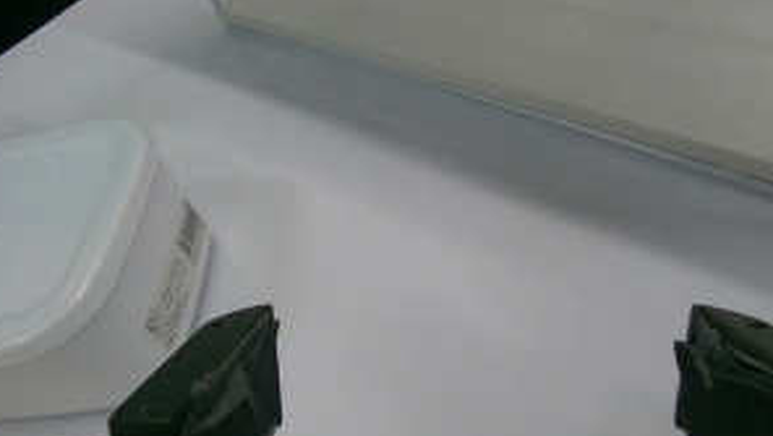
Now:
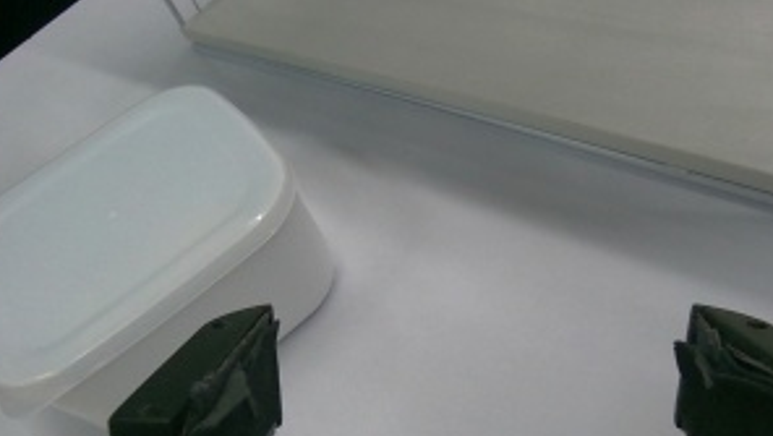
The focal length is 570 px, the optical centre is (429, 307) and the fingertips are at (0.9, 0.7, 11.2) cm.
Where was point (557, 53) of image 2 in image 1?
[605, 47]
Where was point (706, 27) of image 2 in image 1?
[765, 27]
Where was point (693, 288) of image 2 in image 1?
[727, 292]
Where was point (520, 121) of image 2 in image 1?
[563, 115]
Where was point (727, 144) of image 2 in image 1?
out of view
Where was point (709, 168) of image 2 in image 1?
[766, 172]
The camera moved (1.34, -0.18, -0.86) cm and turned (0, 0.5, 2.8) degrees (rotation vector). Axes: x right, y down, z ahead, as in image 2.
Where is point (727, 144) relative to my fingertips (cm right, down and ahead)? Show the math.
Same point in image 1: out of view, so can't triangulate
Depth ~ 22.2 cm
Right of the camera = (x - centre x) * depth / focal length = (727 - 429) * 22.2 / 570 = 11.6 cm
Down from the camera = (y - centre y) * depth / focal length = (144 - 307) * 22.2 / 570 = -6.3 cm
Offset = (right, down, depth) - fingertips = (11.6, -6.3, 22.2) - (0.9, 0.7, 11.2) = (10.7, -7.0, 11.0) cm
Between the fingers? no
